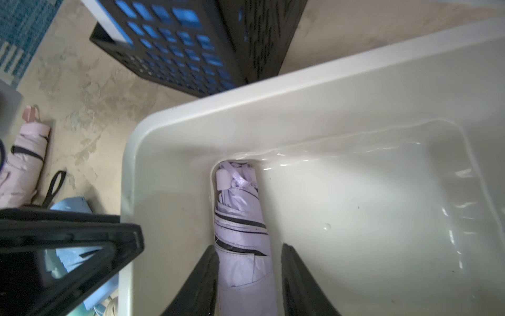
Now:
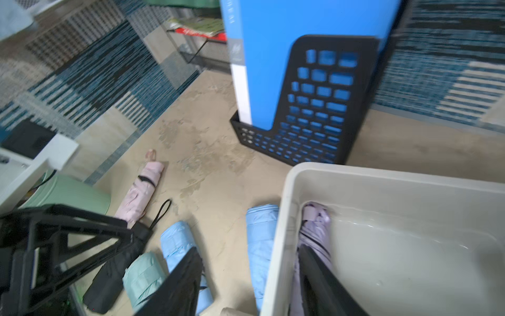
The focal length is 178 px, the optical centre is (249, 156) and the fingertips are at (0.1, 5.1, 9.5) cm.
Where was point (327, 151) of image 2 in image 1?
[218, 71]
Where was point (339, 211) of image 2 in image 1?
[262, 157]
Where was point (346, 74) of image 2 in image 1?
out of view
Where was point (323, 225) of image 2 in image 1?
[241, 189]
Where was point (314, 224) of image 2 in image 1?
[229, 193]
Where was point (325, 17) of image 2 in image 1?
out of view
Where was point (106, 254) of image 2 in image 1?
out of view
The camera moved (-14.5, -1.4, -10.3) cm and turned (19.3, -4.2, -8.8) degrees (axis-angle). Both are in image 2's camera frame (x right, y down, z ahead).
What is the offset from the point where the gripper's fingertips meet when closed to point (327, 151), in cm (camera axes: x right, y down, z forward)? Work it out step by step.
Match in image 1: (218, 71)
Lens distortion: small
Corrected for the turn = (218, 71) rotated by (-19.3, 4.2, 8.8) degrees = (241, 134)
Disparity in x = 241 - 327 = -86 px
Pixels from centre = 241 - 249 = -8 px
Depth = (focal length * move right - pixels from centre * move ahead) / disparity = (178 * (-14.5) - (-8) * (-10.3)) / (-86) = (-2581 - 82.4) / (-86) = -2663.4 / (-86) = 31.0 cm
Right of the camera = (x - centre x) * depth / focal length = (327 - 249) * 31.0 / 178 = 13.6 cm
Down from the camera = (y - centre y) * depth / focal length = (151 - 156) * 31.0 / 178 = -0.9 cm
From the fingertips = (right, down, depth) - fingertips = (13.6, -0.9, 31.0) - (0.1, 5.1, 9.5) = (13.5, -6.0, 21.5) cm
Between the fingers? no
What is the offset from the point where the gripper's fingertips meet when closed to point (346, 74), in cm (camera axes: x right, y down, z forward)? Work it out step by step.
Match in image 1: out of view, so can't triangulate
Depth ≈ 18.6 cm
Right of the camera ≈ 10.1 cm
Down from the camera ≈ -8.0 cm
From the fingertips = (right, down, depth) - fingertips = (10.1, -8.0, 18.6) - (0.1, 5.1, 9.5) = (10.0, -13.1, 9.1) cm
Between the fingers? no
